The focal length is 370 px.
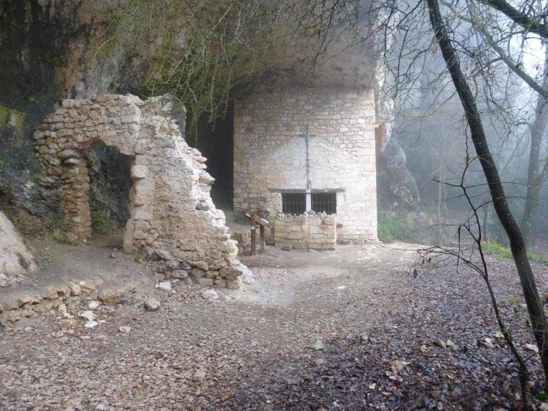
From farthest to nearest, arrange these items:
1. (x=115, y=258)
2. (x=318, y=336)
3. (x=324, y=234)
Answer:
1. (x=324, y=234)
2. (x=115, y=258)
3. (x=318, y=336)

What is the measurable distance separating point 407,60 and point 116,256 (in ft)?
60.1

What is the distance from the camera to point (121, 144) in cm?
557

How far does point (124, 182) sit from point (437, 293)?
6291mm

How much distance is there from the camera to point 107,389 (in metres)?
2.93

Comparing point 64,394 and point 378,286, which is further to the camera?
point 378,286

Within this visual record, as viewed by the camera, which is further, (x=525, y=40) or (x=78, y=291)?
(x=78, y=291)

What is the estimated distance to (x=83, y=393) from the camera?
284 cm

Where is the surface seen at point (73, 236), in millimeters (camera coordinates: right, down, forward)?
(-3342, 515, 6109)

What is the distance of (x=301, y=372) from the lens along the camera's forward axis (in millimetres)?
3273

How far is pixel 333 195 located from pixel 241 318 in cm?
784

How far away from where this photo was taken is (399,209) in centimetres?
1830

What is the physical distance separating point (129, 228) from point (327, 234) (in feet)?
19.5

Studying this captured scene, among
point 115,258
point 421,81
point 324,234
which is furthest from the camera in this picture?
point 324,234

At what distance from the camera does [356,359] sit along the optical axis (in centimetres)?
347

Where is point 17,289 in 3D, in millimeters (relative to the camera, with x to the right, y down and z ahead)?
(-2716, 892, 3893)

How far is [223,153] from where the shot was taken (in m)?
14.8

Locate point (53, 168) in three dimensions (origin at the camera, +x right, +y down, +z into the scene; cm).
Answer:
(-361, -61, 602)

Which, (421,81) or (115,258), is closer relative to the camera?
(421,81)

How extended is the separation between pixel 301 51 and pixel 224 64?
6.73 ft

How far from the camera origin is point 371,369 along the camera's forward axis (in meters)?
3.24

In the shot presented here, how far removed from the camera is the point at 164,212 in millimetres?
5512

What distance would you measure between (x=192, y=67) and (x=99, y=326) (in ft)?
9.46
